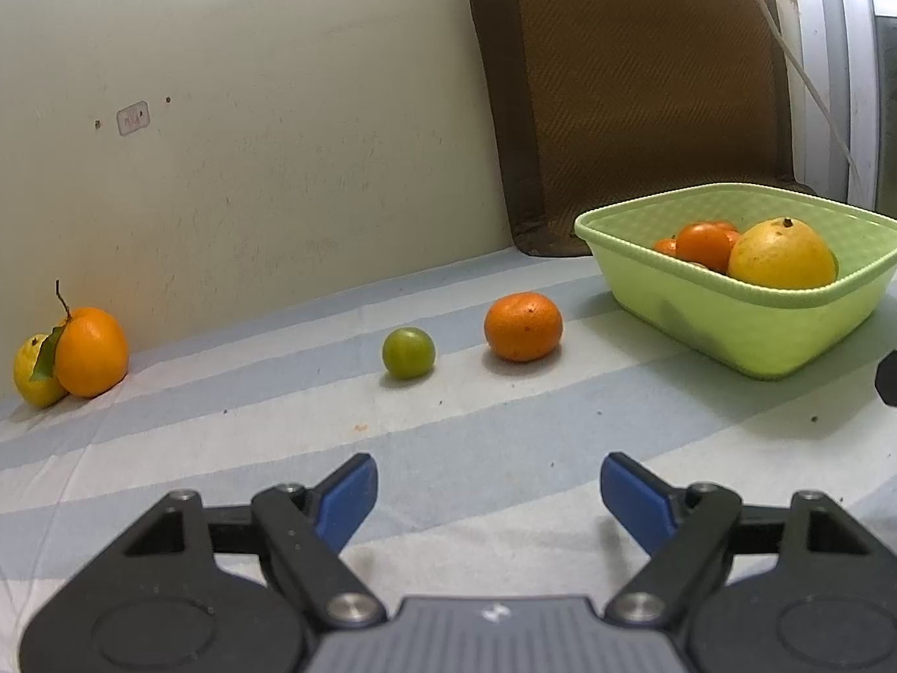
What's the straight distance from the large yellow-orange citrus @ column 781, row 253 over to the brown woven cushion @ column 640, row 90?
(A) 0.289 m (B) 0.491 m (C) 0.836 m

A

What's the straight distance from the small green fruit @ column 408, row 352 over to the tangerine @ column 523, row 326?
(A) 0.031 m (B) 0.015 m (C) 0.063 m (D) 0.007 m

C

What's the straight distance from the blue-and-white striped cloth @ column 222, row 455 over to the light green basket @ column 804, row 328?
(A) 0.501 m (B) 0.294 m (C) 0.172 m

B

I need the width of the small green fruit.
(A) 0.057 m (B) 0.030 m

B

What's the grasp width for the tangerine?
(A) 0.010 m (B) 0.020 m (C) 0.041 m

C

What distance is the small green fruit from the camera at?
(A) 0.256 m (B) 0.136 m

A

